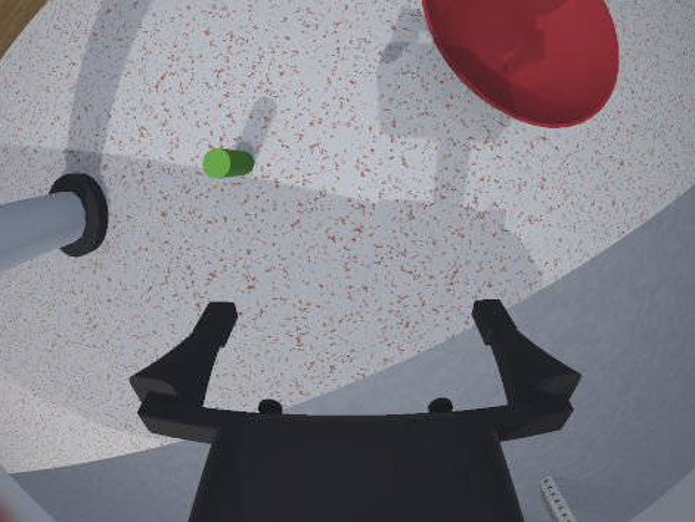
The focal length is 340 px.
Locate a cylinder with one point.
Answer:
(227, 162)

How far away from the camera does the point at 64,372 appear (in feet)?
1.146

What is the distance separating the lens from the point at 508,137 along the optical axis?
0.898ft

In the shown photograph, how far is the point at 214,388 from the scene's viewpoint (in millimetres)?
346

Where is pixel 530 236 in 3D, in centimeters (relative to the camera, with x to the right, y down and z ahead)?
(18.0, -2.4, 30.0)

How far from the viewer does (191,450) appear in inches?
56.34

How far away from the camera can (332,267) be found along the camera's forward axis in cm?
30.7

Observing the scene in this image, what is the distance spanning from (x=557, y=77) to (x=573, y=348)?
145.0 centimetres

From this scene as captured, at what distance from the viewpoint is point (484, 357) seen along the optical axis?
1272 mm

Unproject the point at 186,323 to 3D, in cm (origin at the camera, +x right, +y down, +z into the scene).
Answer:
(-16.8, 6.6, 32.3)

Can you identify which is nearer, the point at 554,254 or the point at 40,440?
the point at 554,254

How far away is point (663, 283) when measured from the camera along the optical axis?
119.9 cm

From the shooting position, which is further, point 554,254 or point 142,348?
point 142,348

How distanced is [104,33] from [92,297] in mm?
297

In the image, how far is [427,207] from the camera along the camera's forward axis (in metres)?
0.292

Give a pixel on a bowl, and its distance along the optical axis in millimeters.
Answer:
(526, 43), 243 millimeters

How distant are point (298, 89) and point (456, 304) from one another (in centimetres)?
24.8

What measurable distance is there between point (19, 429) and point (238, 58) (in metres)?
0.807

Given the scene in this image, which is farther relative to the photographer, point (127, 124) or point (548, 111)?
point (127, 124)
